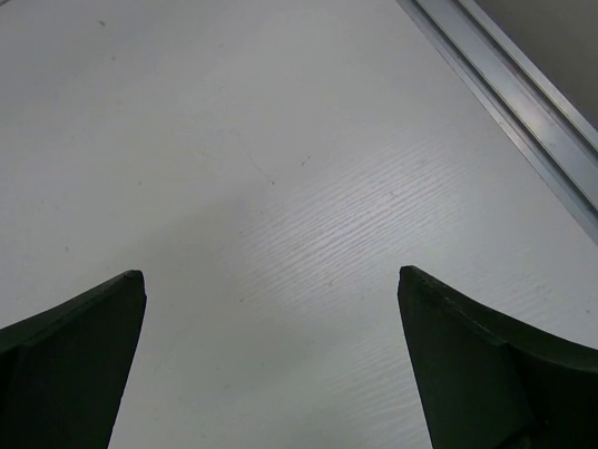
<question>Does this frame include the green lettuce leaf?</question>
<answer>No.</answer>
<question>Find an aluminium rail and give the pixel.</question>
<answer>(507,95)</answer>
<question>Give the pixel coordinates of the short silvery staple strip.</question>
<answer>Not found.</answer>
